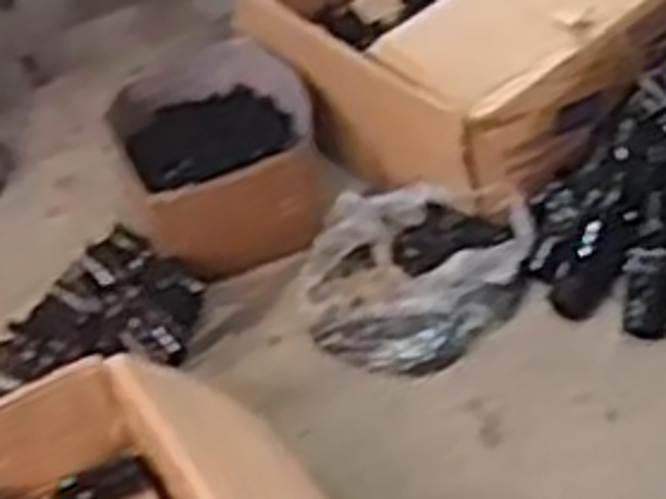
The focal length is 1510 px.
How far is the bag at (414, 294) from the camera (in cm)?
120.1
